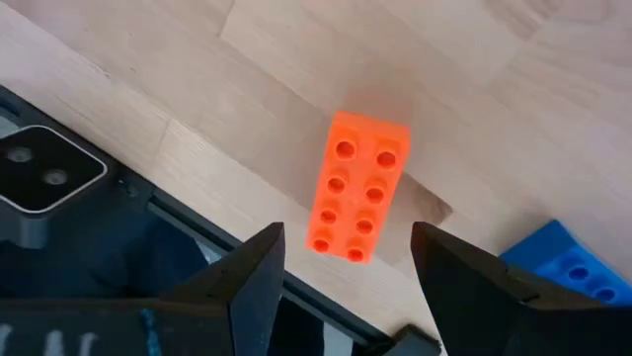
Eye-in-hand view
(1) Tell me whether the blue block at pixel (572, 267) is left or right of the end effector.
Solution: Right
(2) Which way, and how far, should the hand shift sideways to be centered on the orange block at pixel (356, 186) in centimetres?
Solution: 0.6 centimeters right
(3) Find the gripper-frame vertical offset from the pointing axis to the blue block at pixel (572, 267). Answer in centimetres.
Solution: 2.8 centimeters down
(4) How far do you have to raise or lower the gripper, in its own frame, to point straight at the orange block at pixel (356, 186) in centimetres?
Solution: 0.4 centimeters up
